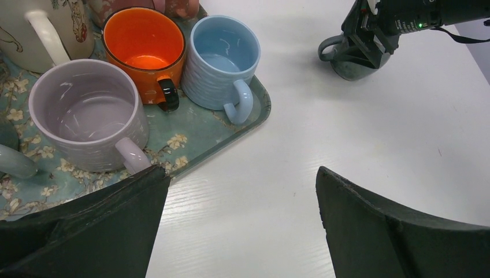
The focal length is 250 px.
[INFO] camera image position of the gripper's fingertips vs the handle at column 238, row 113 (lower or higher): Lower
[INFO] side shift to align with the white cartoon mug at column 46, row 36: Left: 19 cm
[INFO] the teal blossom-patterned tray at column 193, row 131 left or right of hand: Left
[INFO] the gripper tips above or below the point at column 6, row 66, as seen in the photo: Below
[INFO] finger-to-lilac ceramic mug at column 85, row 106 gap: 26 cm
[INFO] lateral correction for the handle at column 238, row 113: Left: 1 cm
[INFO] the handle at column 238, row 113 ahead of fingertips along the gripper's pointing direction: 15 cm
